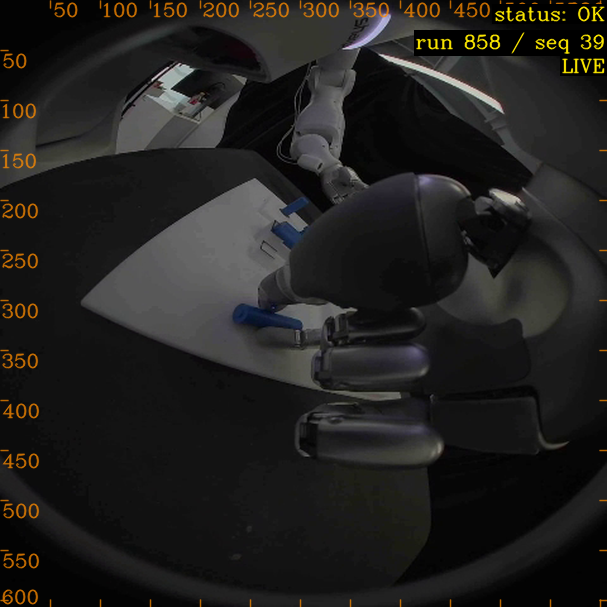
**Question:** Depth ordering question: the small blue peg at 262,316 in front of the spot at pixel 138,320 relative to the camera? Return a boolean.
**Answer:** False

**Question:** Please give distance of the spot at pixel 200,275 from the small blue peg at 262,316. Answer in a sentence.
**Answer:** The distance of the spot at pixel 200,275 from the small blue peg at 262,316 is about 4.5 cm.

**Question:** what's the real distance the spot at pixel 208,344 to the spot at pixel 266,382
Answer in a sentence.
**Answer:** Measured point to point, the spot at pixel 208,344 and the spot at pixel 266,382 are 4.2 cm apart.

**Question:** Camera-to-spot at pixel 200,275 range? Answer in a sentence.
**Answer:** The spot at pixel 200,275 sits 10.7 cm from the camera.

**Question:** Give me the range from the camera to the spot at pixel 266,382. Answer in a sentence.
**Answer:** Looking through the camera, the spot at pixel 266,382 is about 10.7 cm away.

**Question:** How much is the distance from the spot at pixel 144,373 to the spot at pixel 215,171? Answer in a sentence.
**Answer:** The 3D distance between the spot at pixel 144,373 and the spot at pixel 215,171 comes to 27.8 cm.

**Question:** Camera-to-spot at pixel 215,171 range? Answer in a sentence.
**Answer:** The distance between the camera and the spot at pixel 215,171 comes out to 19.7 cm.

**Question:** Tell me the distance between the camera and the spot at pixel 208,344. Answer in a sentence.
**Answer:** The spot at pixel 208,344 sits 8.9 cm from the camera.

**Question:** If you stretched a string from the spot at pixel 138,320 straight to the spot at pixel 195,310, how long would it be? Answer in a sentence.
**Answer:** The distance separating the spot at pixel 138,320 and the spot at pixel 195,310 is roughly 2.9 cm.

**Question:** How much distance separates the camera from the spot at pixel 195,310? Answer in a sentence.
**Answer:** The spot at pixel 195,310 is at a depth of 9.3 cm.

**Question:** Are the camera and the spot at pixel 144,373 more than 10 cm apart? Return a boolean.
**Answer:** False

